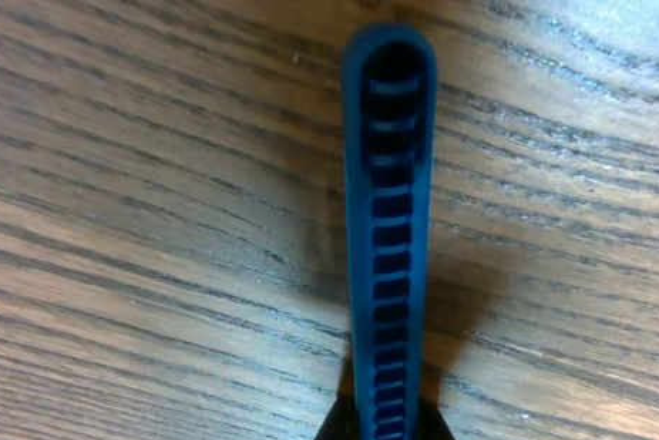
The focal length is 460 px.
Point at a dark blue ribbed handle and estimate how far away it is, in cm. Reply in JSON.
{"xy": [389, 59], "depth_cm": 5.9}
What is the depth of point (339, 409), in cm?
8.6
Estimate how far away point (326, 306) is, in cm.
8.2
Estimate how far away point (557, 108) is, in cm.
6.3
